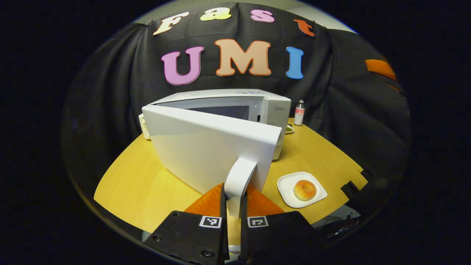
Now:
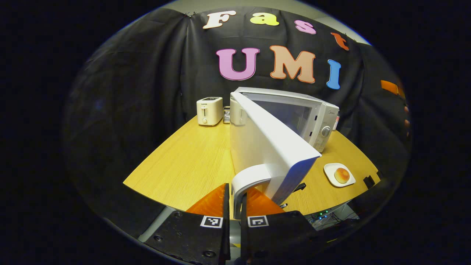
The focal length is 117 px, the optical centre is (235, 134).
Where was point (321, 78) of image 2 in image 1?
[280, 68]
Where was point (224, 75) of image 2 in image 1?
[169, 81]
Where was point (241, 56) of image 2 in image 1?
[185, 57]
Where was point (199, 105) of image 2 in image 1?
[141, 119]
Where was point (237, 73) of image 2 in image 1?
[182, 77]
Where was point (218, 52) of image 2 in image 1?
[163, 57]
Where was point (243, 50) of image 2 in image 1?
[186, 50]
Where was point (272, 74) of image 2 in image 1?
[218, 72]
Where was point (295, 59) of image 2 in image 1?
[245, 50]
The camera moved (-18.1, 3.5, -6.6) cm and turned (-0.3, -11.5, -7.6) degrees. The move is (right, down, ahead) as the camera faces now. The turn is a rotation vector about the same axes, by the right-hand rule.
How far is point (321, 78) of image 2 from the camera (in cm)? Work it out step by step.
Same point in image 1: (280, 68)
Lens distortion: too large to triangulate
Depth ≈ 62.4 cm
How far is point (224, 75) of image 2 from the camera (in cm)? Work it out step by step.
Same point in image 1: (169, 81)
Lens distortion: too large to triangulate
Depth ≈ 79.8 cm
